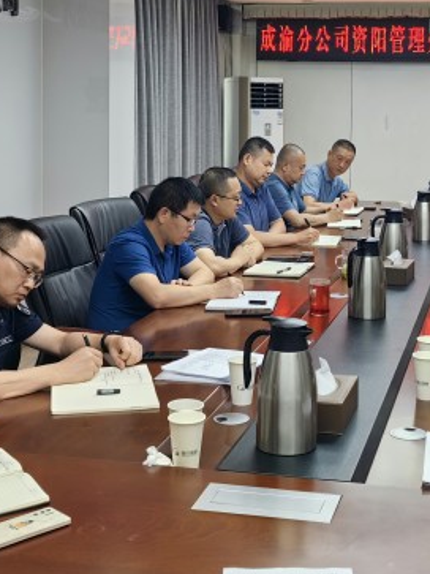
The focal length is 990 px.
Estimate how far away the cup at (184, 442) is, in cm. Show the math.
Endpoints: (187, 409), (184, 468)
Actual span ≈ 12.3 cm
Span in the image = sqrt((187 - 184)^2 + (468 - 409)^2) = 59 px
Distance from the camera = focal length * actual span / span in the image = 990 * 12.3 / 59 = 206.4 cm
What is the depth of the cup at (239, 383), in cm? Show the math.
Endpoints: (238, 352), (243, 407)
Actual span ≈ 14.0 cm
Span in the image = sqrt((243 - 238)^2 + (407 - 352)^2) = 55 px
Distance from the camera = focal length * actual span / span in the image = 990 * 14.0 / 55 = 252.0 cm
